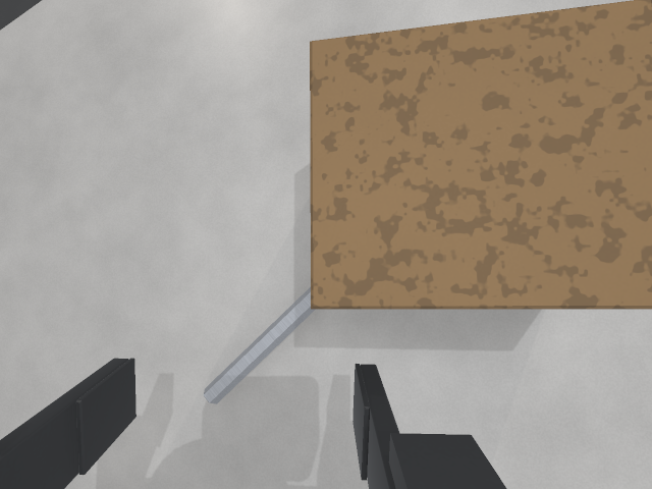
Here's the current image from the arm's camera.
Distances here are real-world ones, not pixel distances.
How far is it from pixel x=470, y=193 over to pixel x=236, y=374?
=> 120 mm.
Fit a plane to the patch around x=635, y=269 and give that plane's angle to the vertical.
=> 90 deg.
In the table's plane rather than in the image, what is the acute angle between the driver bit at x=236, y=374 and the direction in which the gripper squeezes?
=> 45 deg.
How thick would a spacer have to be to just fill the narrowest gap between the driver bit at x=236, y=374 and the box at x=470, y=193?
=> 7 mm.
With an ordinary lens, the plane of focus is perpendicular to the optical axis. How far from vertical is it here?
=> 78 deg.
